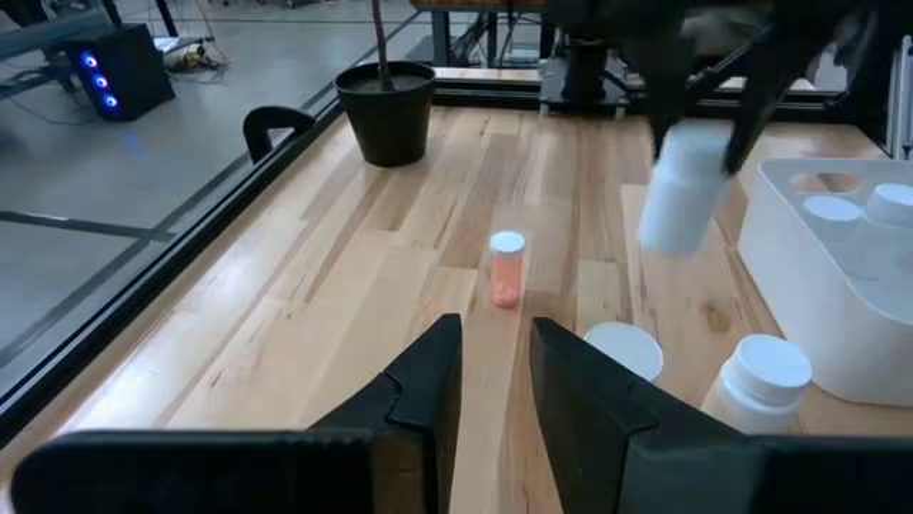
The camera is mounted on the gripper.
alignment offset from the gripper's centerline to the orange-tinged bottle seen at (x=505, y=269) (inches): right by 0.9, then down by 2.8
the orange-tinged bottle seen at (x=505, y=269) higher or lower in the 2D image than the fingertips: higher
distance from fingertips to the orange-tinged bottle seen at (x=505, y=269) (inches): 9.6
